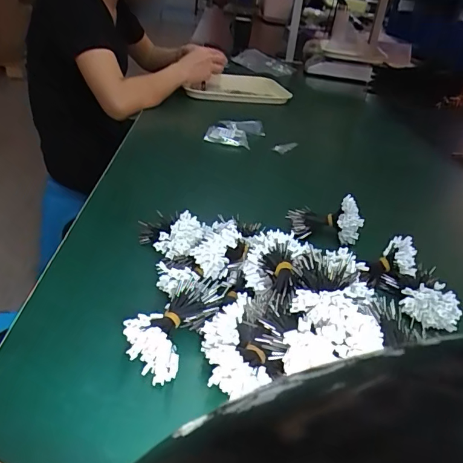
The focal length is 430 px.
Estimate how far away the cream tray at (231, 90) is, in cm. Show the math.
Edges: (183, 87), (292, 94)
Physical span ~ 30.9 cm
Span in the image = sqrt((292 - 183)**2 + (94 - 87)**2) = 109 px
Depth = focal length * physical span / span in the image = 430 * 30.9 / 109 = 121.9 cm
